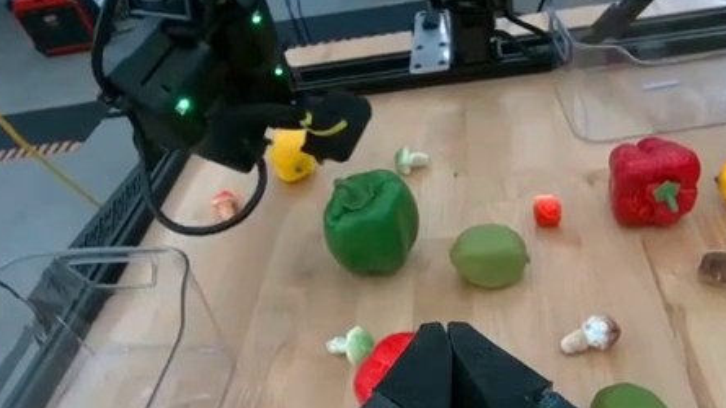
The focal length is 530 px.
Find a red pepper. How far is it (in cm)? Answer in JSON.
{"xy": [656, 168], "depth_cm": 41.5}
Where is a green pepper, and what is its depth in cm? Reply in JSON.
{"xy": [372, 209], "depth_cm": 41.5}
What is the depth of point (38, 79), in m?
3.53
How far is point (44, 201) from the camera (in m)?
2.40
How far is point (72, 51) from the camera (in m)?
3.76
